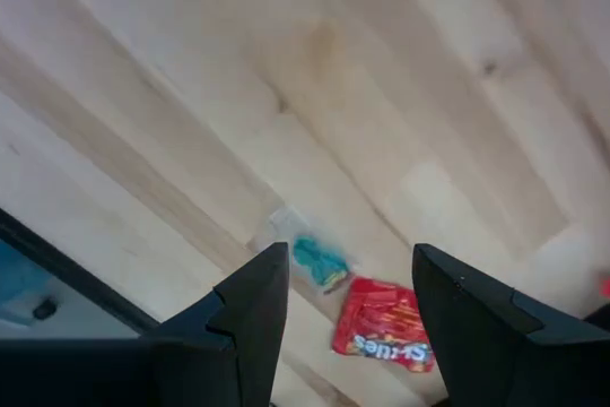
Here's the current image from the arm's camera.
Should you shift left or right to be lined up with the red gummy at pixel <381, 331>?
right
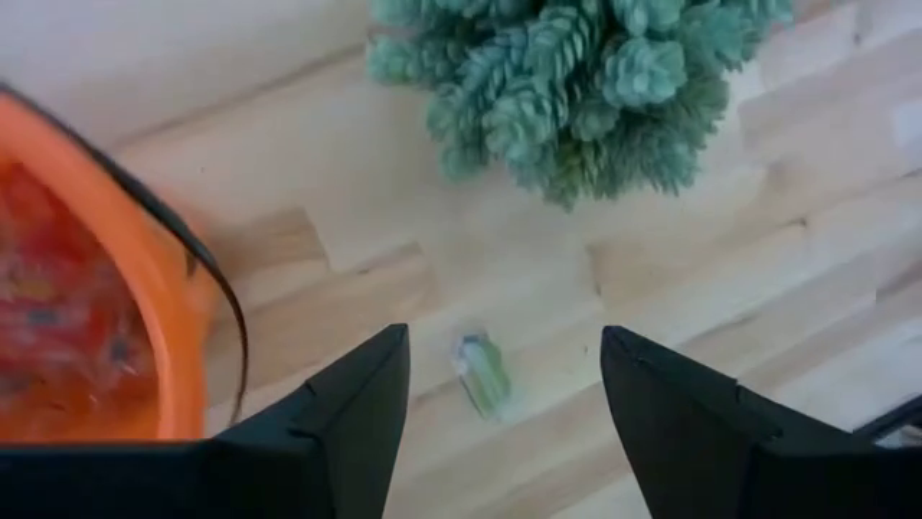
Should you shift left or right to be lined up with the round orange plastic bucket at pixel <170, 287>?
left
